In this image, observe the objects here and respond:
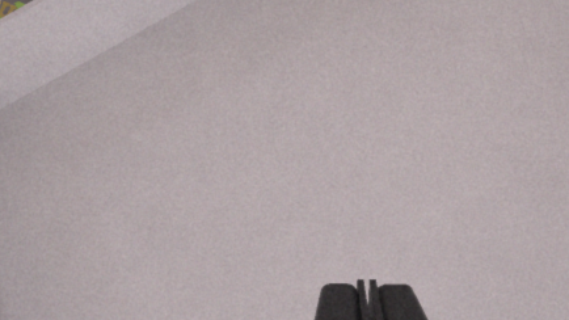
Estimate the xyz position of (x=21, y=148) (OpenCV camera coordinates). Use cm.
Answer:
(-11.2, -0.5, 23.5)

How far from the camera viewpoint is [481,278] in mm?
175

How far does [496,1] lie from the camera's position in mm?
199

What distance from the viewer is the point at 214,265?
0.20m

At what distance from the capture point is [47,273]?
0.22 m

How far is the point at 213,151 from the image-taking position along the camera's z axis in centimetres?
21.2

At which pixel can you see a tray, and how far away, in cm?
(313, 152), 20.1 cm

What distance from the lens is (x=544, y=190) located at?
0.581 feet

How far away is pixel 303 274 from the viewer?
190 mm

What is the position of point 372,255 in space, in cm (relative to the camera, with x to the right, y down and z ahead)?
(3.1, 3.4, 18.6)

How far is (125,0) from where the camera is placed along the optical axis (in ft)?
0.71
